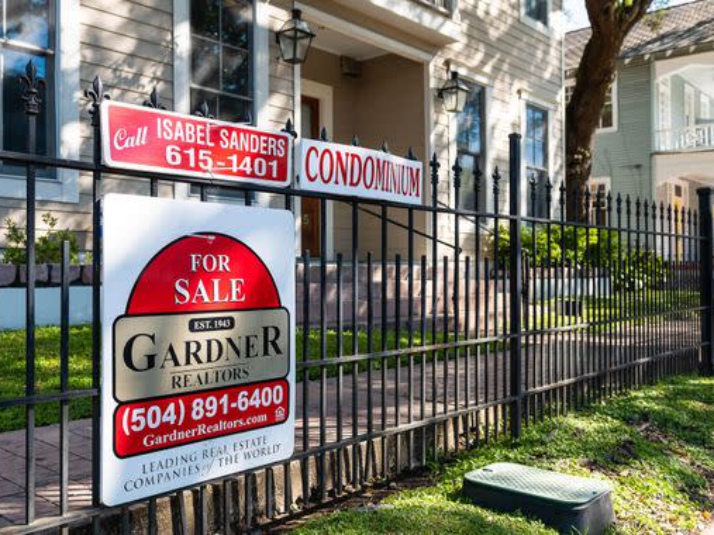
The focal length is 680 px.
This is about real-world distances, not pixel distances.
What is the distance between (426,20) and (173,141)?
29.7ft

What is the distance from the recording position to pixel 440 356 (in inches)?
286

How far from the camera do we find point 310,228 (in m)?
11.4

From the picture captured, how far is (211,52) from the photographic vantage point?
8431mm

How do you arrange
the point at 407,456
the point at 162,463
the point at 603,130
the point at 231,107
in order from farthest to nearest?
the point at 603,130 > the point at 231,107 > the point at 407,456 > the point at 162,463

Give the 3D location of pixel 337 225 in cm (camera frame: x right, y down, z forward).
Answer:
(-35, -72, 1183)

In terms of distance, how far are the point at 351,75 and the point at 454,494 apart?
963 centimetres

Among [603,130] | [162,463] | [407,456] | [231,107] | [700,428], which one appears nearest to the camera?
[162,463]

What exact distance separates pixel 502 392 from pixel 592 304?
1297mm

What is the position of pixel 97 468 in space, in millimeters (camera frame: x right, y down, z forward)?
(-931, 721, 2426)

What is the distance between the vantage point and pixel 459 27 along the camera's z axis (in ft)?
38.6

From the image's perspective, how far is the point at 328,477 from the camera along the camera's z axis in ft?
11.6

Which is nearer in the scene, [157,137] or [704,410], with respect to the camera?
[157,137]

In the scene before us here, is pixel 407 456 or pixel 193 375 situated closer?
pixel 193 375

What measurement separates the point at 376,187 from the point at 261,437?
145 centimetres

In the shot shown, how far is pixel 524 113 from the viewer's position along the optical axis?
14.1m

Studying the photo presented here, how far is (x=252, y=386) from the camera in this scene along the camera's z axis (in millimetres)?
2952

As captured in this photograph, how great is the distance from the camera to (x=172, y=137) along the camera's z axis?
2653 mm

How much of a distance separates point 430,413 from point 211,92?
5.58m

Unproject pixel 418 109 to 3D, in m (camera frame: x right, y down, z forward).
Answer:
(1.04, -2.68, 11.61)

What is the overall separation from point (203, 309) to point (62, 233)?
448 cm

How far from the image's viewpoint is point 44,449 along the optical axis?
3.54 meters

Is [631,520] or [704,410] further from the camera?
[704,410]
